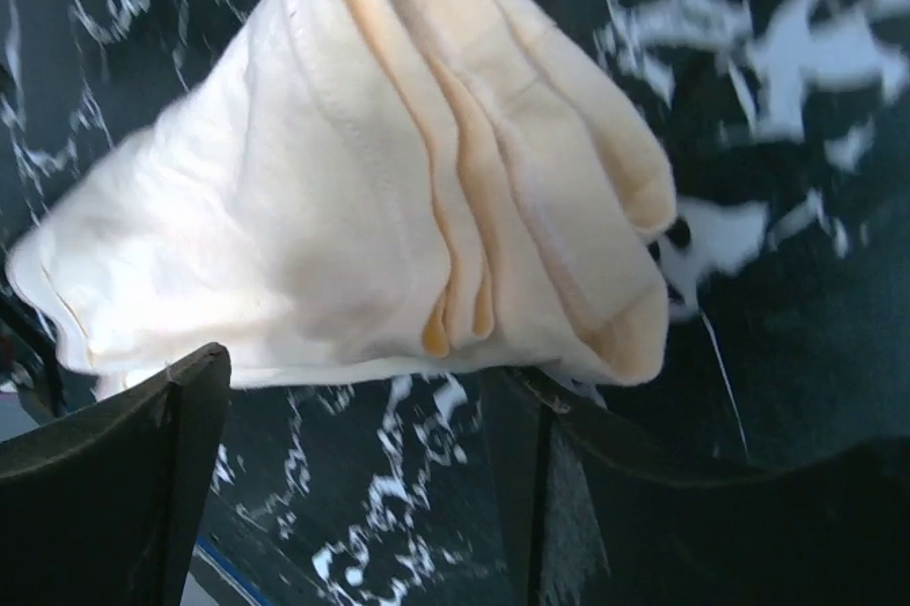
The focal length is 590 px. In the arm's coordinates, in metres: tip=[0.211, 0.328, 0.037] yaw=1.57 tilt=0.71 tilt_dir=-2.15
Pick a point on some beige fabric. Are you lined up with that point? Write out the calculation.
Beige fabric: at (371, 217)
Spot straight below the gripper: (352, 356)
Error right in the image ~ 0.004 m
Error up in the image ~ 0.037 m
Image right, in the arm's axes = (cos(yaw), sin(yaw)) = (cos(1.57), sin(1.57)) = (0.001, 1.000)
Image up, in the arm's axes = (-sin(yaw), cos(yaw)) = (-1.000, 0.001)
Move = error right * image right + error up * image up = 0.004 * (0.001, 1.000) + 0.037 * (-1.000, 0.001) = (-0.037, 0.004) m
Goal = tip + move = (0.211, 0.328) + (-0.037, 0.004) = (0.174, 0.332) m
Distance to move = sqrt((-0.037)**2 + 0.004**2) = 0.037 m
Lined up (within 0.02 m)? 0.037 >= 0.02, so no
